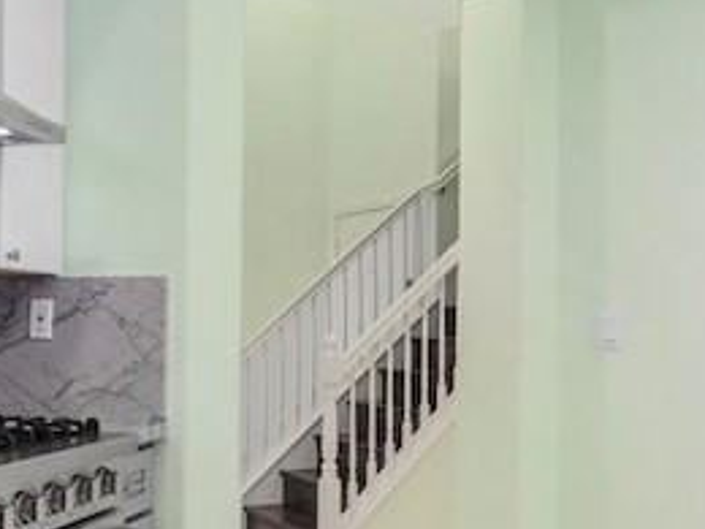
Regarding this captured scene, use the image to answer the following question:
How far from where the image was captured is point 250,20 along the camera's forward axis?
272 inches

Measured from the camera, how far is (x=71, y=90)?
9.39ft

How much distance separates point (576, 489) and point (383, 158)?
3923 millimetres

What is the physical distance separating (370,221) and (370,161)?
0.47 m

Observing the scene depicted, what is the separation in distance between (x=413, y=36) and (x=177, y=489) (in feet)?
16.0

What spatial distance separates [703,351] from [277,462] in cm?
301

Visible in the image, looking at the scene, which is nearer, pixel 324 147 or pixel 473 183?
pixel 473 183

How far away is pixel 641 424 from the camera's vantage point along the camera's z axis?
3093 mm

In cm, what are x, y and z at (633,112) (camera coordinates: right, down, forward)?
(89, -48, 321)

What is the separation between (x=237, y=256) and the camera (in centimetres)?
281

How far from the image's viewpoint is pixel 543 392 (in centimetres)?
342

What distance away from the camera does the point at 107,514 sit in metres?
2.33

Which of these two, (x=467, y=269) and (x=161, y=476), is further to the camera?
(x=467, y=269)

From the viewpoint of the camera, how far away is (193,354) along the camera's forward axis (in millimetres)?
2684

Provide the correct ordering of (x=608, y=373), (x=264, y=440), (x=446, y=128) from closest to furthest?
(x=608, y=373)
(x=264, y=440)
(x=446, y=128)

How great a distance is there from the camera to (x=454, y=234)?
6505mm

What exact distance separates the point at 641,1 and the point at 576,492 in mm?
1624

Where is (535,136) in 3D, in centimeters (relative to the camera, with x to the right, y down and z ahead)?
(63, -44, 346)

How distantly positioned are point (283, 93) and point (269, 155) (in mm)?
457

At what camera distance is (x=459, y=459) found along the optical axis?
12.0ft

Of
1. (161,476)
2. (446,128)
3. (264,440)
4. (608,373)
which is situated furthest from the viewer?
(446,128)

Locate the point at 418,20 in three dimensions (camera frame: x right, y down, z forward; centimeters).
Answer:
(37, -141, 577)

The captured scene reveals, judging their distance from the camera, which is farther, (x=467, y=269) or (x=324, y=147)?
(x=324, y=147)
